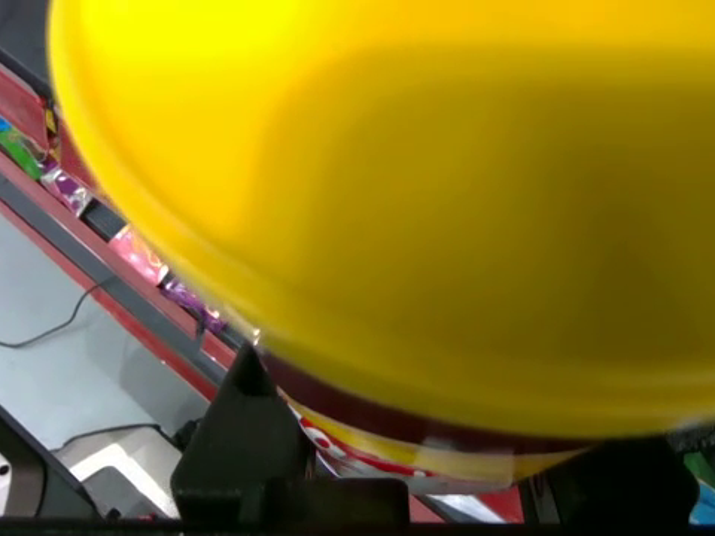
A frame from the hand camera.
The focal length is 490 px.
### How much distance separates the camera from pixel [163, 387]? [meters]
~1.076 meters

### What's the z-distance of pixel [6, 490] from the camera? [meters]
~0.430 meters

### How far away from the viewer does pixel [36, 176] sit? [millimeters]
~793 millimeters

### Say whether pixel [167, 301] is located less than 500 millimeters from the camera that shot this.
no

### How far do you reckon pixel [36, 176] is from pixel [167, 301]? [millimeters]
~314 millimeters

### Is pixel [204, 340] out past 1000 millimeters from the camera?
no

